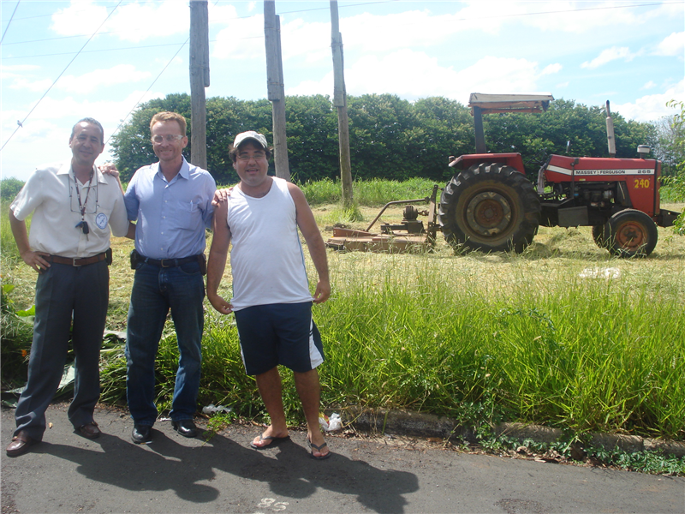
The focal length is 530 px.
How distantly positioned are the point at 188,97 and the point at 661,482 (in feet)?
119

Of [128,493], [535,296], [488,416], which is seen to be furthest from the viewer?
[535,296]

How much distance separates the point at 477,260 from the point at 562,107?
121ft

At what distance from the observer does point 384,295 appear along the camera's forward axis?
4.31m

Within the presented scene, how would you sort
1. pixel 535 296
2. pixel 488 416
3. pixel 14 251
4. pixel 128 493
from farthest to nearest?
1. pixel 14 251
2. pixel 535 296
3. pixel 488 416
4. pixel 128 493

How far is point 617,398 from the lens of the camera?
3.21 m

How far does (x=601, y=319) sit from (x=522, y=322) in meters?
0.53

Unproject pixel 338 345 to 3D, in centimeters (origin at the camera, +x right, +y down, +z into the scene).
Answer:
(-3, 65, 394)

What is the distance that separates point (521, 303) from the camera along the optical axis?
4027 millimetres

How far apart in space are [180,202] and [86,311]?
0.92 m

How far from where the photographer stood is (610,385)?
315cm

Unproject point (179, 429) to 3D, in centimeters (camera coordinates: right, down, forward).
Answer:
(-107, 113, 349)

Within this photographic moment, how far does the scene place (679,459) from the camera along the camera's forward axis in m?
2.99

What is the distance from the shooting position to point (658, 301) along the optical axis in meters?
3.97

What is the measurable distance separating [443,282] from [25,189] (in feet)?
10.1

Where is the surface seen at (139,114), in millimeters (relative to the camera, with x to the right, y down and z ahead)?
(-12242, -8582, 32094)

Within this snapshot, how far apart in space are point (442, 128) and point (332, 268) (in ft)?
113

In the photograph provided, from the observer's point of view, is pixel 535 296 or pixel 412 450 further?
pixel 535 296

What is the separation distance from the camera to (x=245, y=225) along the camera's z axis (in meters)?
3.07

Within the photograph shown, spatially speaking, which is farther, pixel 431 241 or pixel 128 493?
pixel 431 241

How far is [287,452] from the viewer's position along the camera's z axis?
127 inches

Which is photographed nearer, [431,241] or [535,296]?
[535,296]

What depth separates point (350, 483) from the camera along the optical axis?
2871 millimetres
